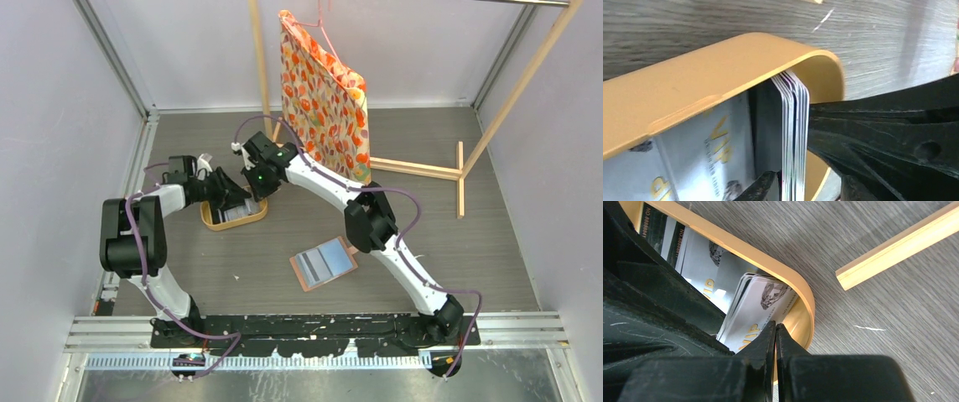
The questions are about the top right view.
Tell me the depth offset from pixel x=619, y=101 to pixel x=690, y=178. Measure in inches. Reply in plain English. I'd say 1.8 inches.
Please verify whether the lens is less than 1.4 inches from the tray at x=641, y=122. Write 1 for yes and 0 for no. 0
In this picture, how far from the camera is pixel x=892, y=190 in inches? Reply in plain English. I'd estimate 5.2 inches.
